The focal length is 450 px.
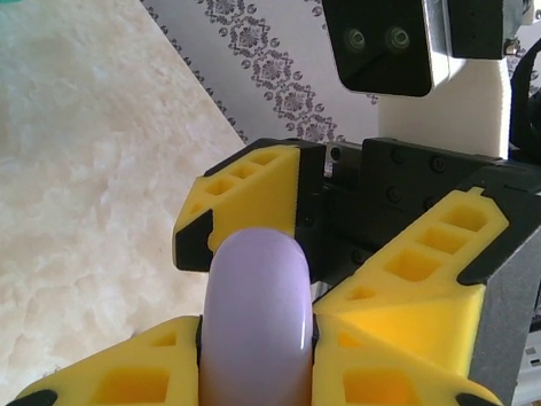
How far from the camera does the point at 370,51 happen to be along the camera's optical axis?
0.518ft

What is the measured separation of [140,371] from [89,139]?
1.202ft

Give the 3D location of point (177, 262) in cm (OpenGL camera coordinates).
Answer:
(-3.1, -2.0, -15.1)

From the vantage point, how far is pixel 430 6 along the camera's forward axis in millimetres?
137

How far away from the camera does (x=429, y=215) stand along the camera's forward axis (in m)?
0.126

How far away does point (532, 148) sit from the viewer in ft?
0.665

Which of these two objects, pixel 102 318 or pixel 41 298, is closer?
pixel 41 298

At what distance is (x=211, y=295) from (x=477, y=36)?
4.76 inches

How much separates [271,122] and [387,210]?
55.8 cm

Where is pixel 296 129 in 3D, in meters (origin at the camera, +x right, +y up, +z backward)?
(0.041, 0.118, -0.716)

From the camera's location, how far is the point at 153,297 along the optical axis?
1.237 ft

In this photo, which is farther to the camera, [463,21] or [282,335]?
[463,21]

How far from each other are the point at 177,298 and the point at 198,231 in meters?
0.264

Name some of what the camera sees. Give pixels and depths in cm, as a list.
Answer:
- round purple charging case (257, 323): 7.4 cm

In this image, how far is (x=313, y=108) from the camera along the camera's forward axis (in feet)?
2.281

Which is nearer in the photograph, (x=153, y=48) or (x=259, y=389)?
(x=259, y=389)

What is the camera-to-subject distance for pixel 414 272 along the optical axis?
0.115 metres

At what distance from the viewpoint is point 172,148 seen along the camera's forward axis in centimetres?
49.8
